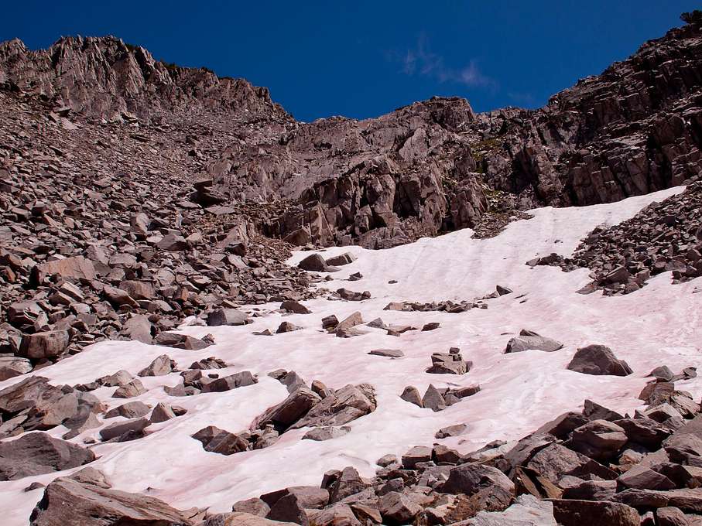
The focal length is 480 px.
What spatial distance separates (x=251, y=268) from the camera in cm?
2833

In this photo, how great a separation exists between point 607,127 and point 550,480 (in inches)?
2000

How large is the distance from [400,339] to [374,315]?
443cm

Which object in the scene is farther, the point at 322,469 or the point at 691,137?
the point at 691,137

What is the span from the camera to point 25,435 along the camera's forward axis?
8799 mm

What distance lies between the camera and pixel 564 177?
4467 cm

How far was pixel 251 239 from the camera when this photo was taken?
3499 cm

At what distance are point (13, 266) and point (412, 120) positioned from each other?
6113 cm

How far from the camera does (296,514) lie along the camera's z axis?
18.1ft

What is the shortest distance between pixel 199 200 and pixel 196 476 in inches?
1222

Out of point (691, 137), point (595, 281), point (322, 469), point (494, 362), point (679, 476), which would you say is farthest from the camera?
point (691, 137)

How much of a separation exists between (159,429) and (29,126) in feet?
124

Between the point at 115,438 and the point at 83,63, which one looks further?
the point at 83,63

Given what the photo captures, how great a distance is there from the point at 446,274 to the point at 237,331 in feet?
49.4

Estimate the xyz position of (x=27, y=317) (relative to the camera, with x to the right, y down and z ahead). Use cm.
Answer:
(-1010, 170, 1501)

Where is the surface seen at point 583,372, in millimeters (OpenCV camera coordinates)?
(5196, 2441, 10851)

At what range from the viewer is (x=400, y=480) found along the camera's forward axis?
6316 mm

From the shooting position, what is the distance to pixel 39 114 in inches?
1619

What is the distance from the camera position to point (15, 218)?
21813mm

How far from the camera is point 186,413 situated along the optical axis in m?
10.5

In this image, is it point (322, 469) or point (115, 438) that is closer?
point (322, 469)

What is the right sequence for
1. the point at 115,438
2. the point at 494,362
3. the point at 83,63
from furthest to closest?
1. the point at 83,63
2. the point at 494,362
3. the point at 115,438

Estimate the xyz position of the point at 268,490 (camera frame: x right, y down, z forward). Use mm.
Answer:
(-1134, 3153, 6688)
